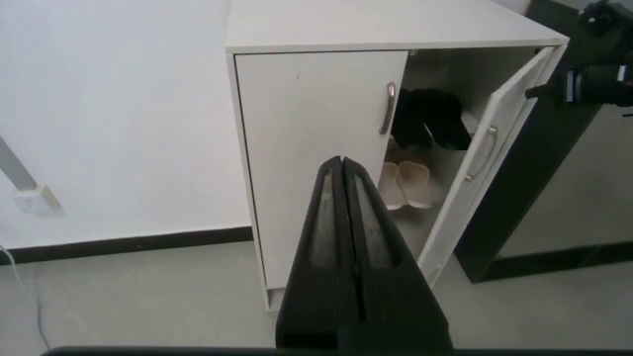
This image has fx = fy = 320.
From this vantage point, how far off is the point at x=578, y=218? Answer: It's roughly 87.9 cm from the lens.
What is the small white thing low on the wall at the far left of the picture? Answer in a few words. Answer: A power outlet
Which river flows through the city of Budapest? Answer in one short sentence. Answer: The Danube flows through Budapest.
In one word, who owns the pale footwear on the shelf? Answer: Unknown
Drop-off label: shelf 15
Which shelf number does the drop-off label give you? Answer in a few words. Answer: Shelf 15
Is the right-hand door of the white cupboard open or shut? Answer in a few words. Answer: It is open.
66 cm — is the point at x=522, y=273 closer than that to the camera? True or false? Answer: False.
